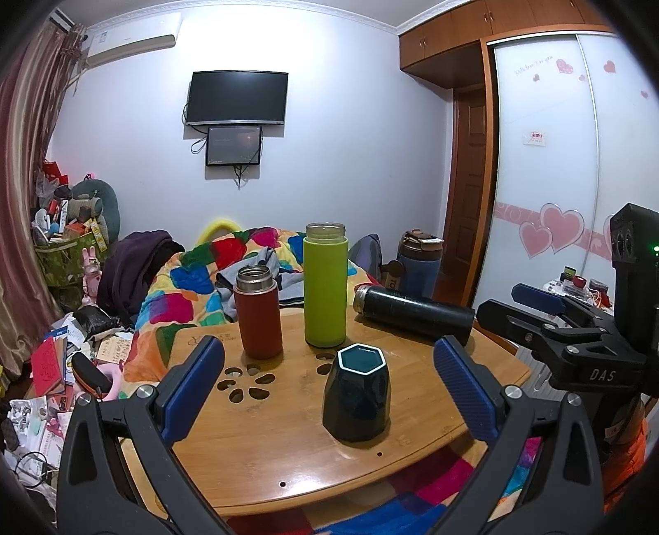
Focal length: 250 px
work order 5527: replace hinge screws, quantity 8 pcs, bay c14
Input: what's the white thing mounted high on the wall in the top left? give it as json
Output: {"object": "air conditioner"}
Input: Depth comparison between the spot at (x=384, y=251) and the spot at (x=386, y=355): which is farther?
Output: The spot at (x=384, y=251)
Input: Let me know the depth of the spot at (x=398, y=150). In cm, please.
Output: 213.6 cm
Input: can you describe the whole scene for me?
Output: it's a cluttered room with a wooden table in the middle holding a few bottles and a dark cup, with black and blue gripper fingers reaching in from the sides. behind it there's a colorful patchwork cover, a pile of stuff on the left, and two screens on a pale wall. a white wardrobe with pink hearts stands on the right.
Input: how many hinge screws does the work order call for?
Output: 8 pcs
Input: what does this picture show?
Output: a robot's view of a wooden table with bottles and a dark cup on it, in a messy, colorful room.
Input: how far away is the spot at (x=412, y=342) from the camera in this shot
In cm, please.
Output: 38.8 cm
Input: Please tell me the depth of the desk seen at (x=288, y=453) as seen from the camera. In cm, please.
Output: 19.9 cm
